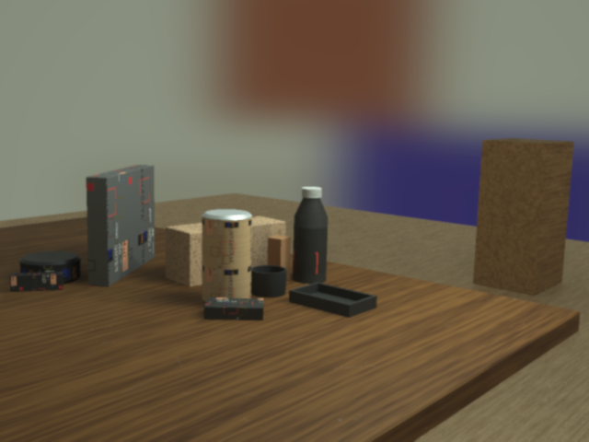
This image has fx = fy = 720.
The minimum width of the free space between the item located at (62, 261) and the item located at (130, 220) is 27 millimetres.
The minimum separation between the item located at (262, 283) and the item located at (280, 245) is 35 millimetres.
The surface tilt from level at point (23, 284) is 90 degrees.
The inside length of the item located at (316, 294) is 94 millimetres.
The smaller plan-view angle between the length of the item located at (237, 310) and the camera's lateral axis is 1 degree.
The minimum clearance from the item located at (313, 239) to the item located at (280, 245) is 4 millimetres.
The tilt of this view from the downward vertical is 80 degrees.
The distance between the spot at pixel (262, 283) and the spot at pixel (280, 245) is 93 millimetres.
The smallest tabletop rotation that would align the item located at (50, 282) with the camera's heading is 76 degrees.
